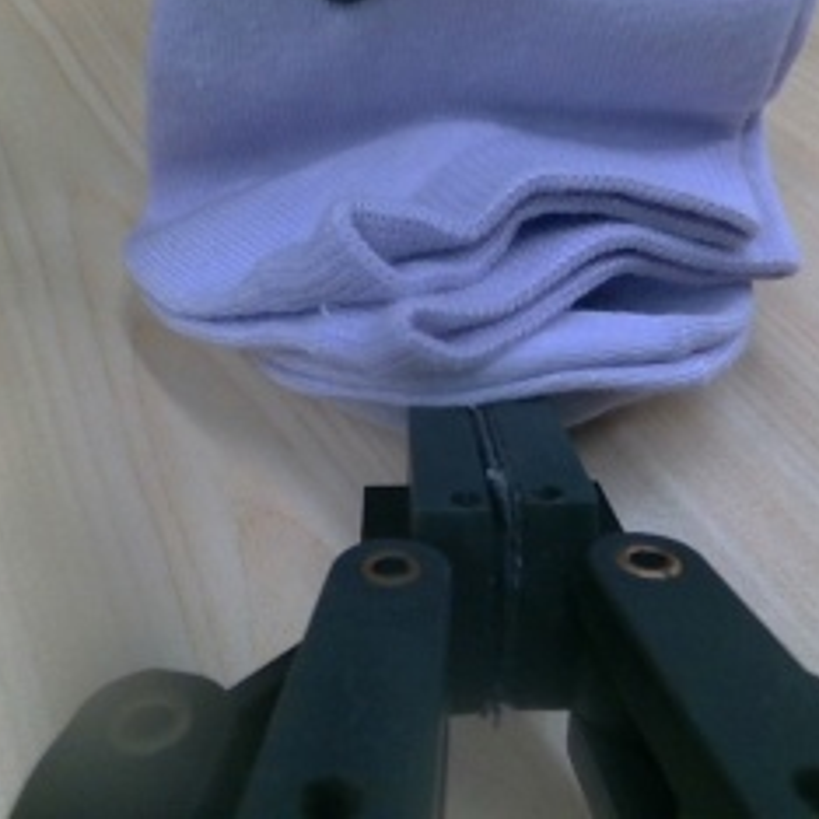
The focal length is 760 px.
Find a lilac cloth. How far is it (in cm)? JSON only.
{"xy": [463, 218], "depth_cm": 8.5}
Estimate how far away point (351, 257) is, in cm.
8.1
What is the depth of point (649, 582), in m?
0.056
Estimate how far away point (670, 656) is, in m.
0.049
